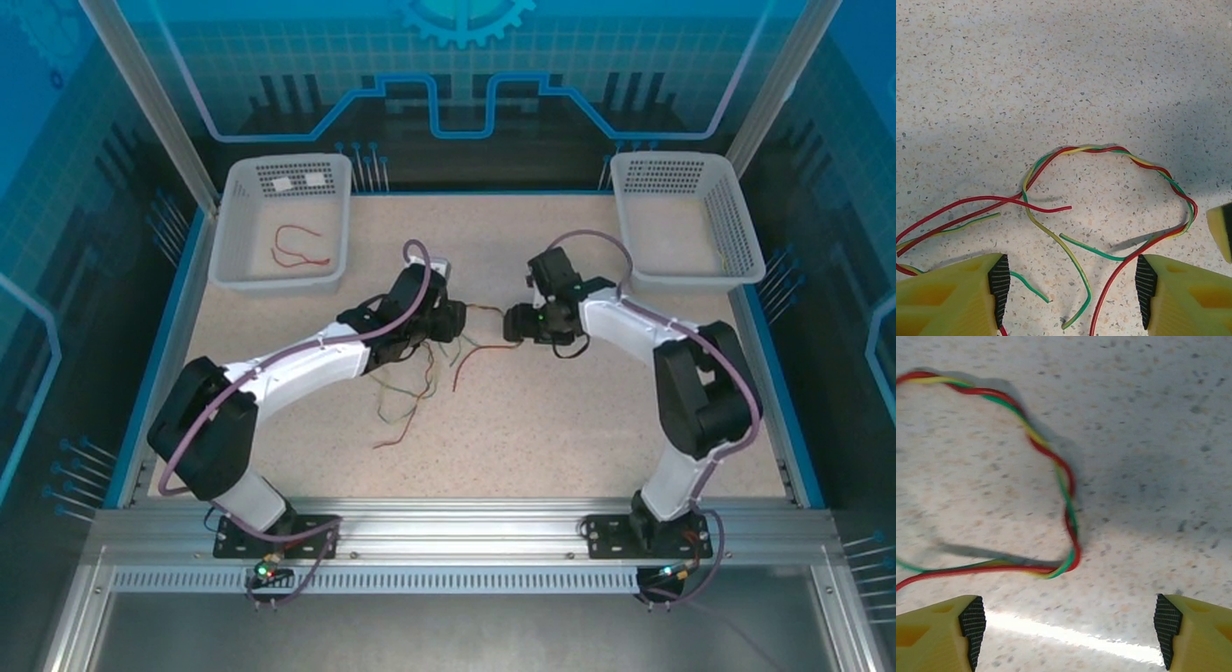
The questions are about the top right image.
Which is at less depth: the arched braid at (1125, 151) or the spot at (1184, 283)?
The spot at (1184, 283)

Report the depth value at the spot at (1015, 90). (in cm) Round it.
27 cm

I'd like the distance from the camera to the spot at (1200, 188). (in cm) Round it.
26 cm

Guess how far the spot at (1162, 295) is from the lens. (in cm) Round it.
7 cm

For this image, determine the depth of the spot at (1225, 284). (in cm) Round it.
7 cm

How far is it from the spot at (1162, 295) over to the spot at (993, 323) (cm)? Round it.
5 cm

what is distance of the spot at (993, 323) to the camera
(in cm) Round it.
8 cm

